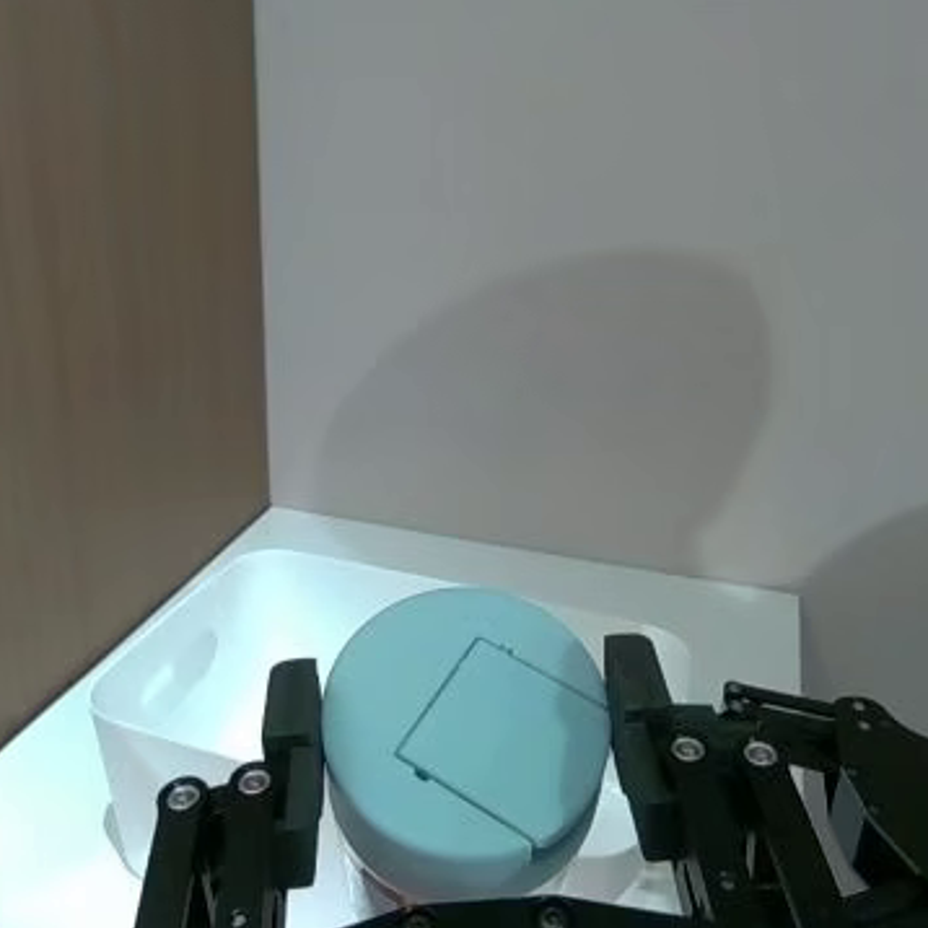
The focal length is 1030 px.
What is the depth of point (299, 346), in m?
0.94
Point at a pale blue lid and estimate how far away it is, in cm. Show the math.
Position in the image: (465, 703)
Endpoints: (328, 753), (607, 733)
Span in pixels = sqrt((607 - 328)^2 + (753 - 733)^2) = 280 px
Physical span ≈ 4.7 cm
Distance = focal length * physical span / span in pixels = 1030 * 4.7 / 280 = 17.3 cm
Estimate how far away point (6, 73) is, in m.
0.60
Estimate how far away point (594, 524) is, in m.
0.89
